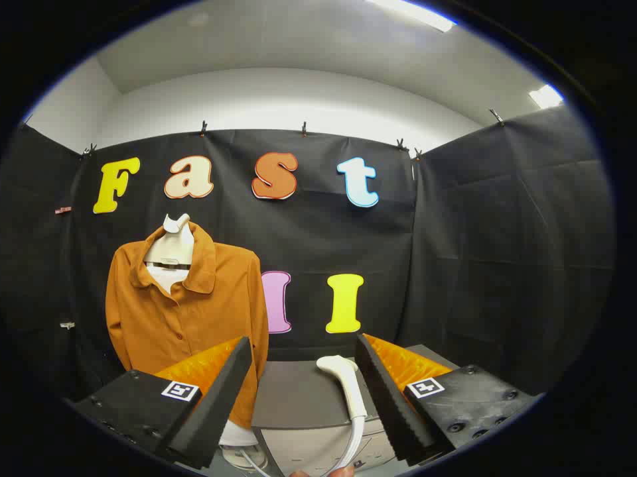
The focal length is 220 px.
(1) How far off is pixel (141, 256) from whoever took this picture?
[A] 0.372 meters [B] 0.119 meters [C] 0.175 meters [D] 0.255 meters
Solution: [A]
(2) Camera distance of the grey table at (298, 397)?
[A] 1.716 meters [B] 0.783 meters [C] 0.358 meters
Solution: [C]
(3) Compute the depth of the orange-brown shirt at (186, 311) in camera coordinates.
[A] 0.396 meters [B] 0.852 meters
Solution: [A]
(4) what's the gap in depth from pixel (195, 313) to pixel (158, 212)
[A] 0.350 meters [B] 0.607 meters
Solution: [A]
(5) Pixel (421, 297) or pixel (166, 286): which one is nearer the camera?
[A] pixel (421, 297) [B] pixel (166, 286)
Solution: [B]
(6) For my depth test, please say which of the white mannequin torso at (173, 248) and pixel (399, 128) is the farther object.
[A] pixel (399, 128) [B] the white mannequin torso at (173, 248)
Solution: [A]
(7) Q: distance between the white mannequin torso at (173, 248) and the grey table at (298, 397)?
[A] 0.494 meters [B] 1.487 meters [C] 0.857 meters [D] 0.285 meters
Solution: [A]
